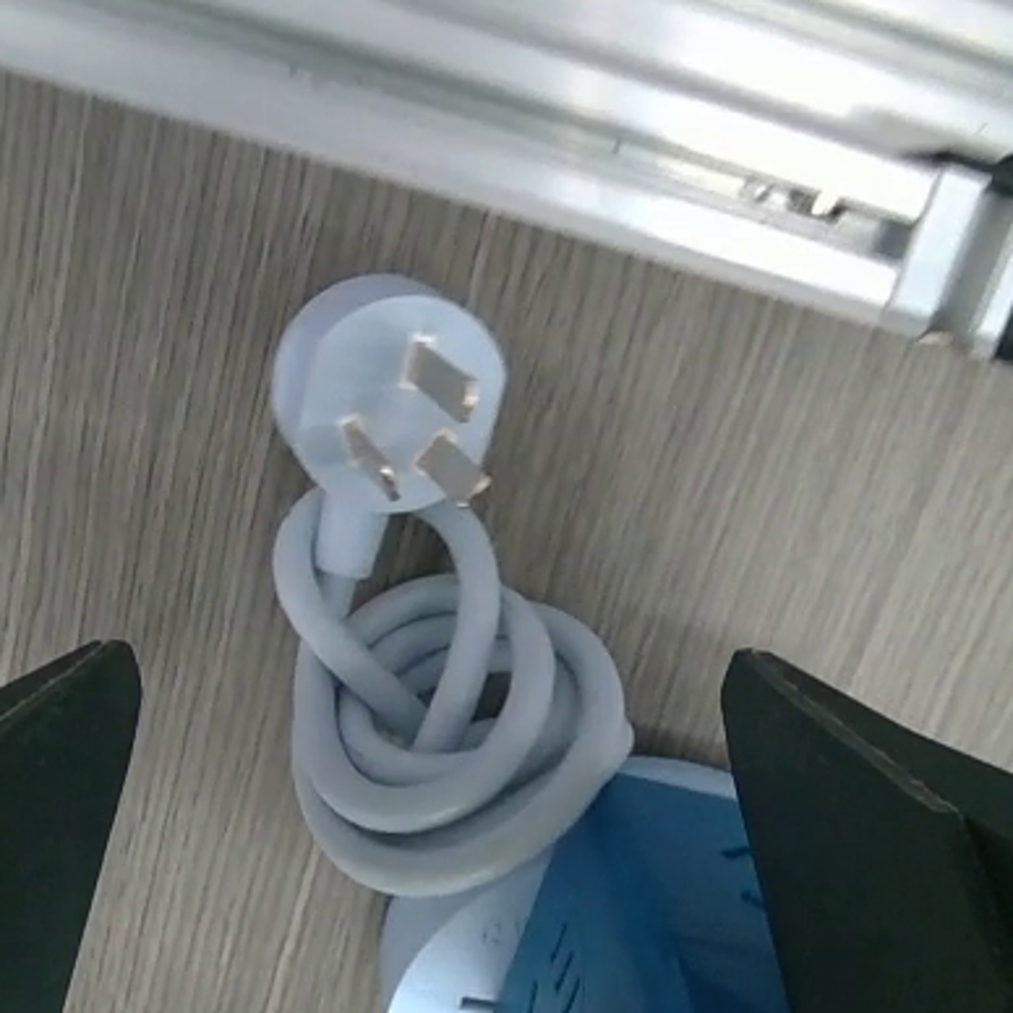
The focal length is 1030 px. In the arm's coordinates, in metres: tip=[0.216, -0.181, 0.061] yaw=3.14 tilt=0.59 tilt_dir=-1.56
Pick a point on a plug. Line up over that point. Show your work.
Plug: pixel (390, 379)
Spot straight below the gripper: (429, 587)
Offset right in the image ≈ -0.006 m
Offset up in the image ≈ 0.039 m
Image right, in the arm's axes = (cos(yaw), sin(yaw)) = (cos(3.14), sin(3.14)) = (-1.000, 0.002)
Image up, in the arm's axes = (-sin(yaw), cos(yaw)) = (-0.002, -1.000)
Move = offset right × image right + offset up × image up = -0.006 × (-1.000, 0.002) + 0.039 × (-0.002, -1.000) = (0.006, -0.039) m
Target = tip + move = (0.216, -0.181) + (0.006, -0.039) = (0.222, -0.220) m
Distance to move = √(0.006² + (-0.039)²) = 0.039 m
Lined up before moving (within 0.02 m)? 0.039 ≥ 0.02, so no
